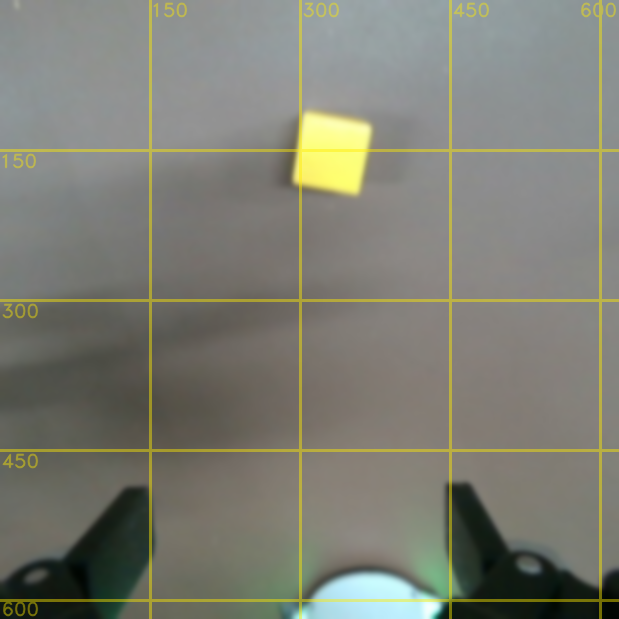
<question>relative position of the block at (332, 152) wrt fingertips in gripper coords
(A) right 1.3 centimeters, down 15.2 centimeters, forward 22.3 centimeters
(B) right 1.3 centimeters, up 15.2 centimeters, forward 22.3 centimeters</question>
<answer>B</answer>
